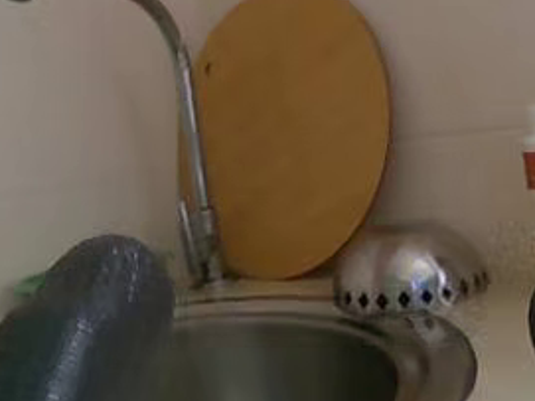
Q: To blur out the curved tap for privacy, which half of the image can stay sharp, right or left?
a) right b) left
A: a) right
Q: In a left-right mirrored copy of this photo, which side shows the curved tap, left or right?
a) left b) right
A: b) right
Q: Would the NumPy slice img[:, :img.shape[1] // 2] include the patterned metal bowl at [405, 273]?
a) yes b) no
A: b) no
